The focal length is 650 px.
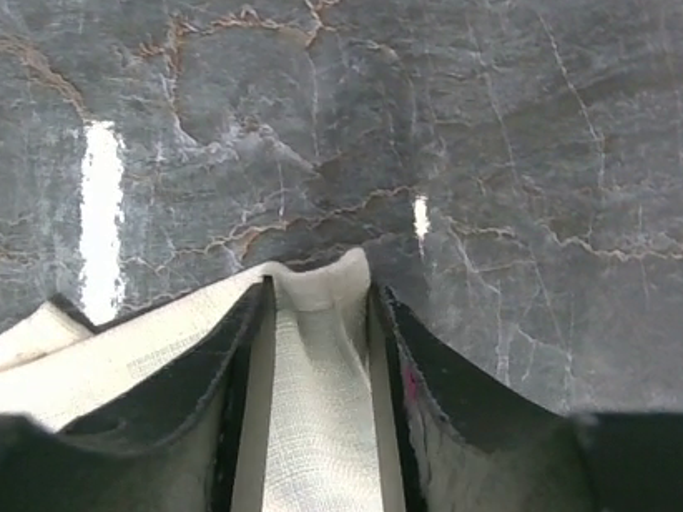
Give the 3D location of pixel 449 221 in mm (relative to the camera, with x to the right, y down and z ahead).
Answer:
(25, -8, 150)

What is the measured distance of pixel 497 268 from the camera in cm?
15.4

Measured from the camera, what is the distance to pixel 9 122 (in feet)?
0.465

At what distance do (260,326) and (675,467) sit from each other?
0.091 metres

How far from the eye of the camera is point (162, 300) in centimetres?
15.3

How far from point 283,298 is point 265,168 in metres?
0.031

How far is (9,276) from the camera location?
0.151 metres

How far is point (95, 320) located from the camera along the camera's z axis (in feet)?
0.506

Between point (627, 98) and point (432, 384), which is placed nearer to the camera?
point (432, 384)

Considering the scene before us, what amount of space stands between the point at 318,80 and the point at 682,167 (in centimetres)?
8.6

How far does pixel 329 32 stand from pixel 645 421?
12.0 cm

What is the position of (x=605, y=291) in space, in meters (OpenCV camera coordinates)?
(0.063, 0.008, 0.156)

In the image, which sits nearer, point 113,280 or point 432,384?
point 432,384

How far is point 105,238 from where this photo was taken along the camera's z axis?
5.87 inches

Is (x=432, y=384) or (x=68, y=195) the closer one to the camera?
(x=432, y=384)

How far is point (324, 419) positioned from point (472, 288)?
4.8 centimetres

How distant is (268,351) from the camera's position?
12.8cm

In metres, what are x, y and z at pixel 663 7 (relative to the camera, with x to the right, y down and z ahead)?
(0.071, -0.054, 0.139)

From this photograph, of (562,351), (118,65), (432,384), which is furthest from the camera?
(562,351)

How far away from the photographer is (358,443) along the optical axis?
16.4cm

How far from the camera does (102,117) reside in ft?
0.466

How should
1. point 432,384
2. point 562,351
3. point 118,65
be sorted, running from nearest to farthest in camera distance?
point 432,384 → point 118,65 → point 562,351
